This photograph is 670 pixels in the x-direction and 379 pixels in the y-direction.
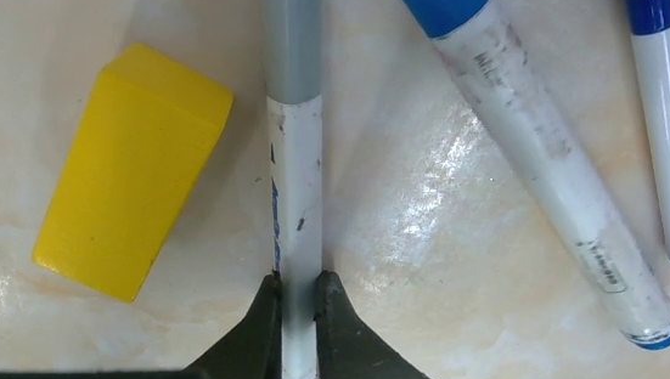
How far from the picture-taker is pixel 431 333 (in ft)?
0.531

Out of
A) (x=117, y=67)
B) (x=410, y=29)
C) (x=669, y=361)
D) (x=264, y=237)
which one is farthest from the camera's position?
(x=669, y=361)

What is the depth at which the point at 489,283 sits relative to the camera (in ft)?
0.507

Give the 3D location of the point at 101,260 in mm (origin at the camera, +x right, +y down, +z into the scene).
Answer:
(-52, 16, 113)

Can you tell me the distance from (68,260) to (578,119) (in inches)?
4.90

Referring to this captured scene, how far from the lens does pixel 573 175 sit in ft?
0.409

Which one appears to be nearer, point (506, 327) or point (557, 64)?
point (557, 64)

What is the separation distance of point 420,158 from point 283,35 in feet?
0.156

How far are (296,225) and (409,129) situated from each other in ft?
0.119

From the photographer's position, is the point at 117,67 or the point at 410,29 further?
the point at 410,29

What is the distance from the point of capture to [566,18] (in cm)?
12.2

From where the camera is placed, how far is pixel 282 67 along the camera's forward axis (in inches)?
4.41

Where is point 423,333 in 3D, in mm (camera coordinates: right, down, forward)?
(27, 45, 162)

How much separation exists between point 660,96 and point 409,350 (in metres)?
0.097

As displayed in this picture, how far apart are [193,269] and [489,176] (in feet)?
0.276

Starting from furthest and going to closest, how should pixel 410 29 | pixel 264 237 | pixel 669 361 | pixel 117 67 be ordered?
1. pixel 669 361
2. pixel 264 237
3. pixel 410 29
4. pixel 117 67

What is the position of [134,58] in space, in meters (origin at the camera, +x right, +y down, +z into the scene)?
(-0.041, -0.027, 0.107)

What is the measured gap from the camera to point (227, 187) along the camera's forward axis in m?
0.135

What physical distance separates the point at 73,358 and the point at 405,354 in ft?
0.346

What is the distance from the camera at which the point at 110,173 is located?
0.104 metres

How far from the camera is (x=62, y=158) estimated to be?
0.129m

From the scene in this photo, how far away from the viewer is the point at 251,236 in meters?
0.142

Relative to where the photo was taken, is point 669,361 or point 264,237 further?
point 669,361
